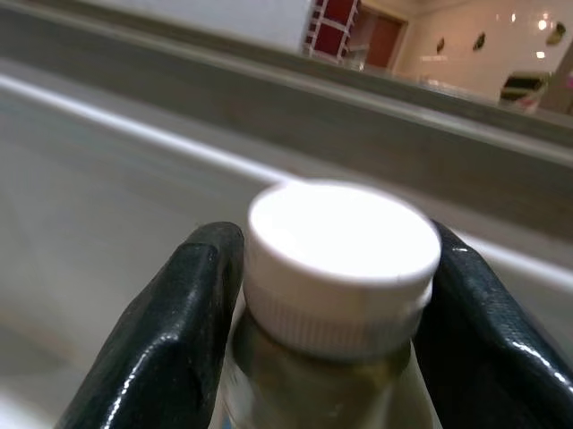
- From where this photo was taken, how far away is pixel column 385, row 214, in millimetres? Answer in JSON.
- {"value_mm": 79}
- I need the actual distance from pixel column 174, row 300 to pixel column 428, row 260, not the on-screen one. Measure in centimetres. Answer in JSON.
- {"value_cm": 5}
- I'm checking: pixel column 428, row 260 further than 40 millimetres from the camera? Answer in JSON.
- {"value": true}
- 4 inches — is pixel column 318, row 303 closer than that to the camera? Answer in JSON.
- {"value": true}
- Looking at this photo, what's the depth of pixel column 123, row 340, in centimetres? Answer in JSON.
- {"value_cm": 6}
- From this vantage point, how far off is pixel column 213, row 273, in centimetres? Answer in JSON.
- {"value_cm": 7}
